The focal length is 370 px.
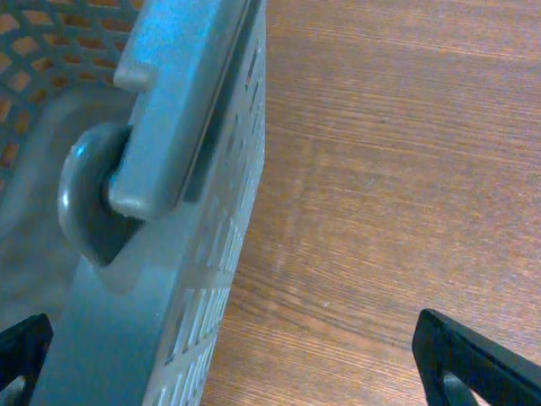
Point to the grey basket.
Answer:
(179, 226)

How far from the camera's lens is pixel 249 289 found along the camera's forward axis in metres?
0.320

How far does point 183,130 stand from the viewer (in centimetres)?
6.6

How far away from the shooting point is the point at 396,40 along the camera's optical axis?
367mm

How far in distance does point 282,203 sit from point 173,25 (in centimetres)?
27.0

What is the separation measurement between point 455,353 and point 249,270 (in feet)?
0.836

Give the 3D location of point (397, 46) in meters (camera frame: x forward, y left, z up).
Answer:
(0.365, -0.121, 0.151)

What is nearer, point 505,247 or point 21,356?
point 21,356

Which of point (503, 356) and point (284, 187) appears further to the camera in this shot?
point (284, 187)

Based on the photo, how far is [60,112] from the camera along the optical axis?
13.69 inches

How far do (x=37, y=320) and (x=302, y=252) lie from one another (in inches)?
9.91

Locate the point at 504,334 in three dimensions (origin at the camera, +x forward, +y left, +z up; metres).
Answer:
(0.292, -0.176, -0.100)

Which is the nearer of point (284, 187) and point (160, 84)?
point (160, 84)

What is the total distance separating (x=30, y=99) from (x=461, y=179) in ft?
1.317

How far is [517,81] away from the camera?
0.343m

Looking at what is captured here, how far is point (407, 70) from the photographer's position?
1.171ft

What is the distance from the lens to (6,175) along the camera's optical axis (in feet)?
1.047

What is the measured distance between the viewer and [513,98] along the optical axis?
33.9 centimetres
